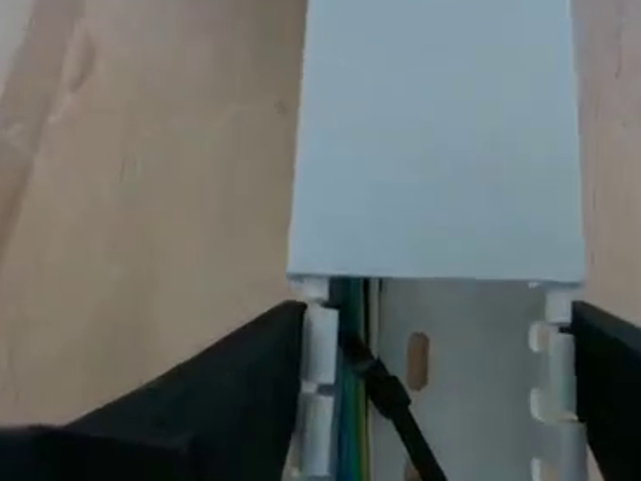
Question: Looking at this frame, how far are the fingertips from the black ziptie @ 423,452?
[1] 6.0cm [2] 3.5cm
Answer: 2

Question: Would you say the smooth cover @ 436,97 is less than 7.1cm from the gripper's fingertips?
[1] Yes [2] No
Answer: 1

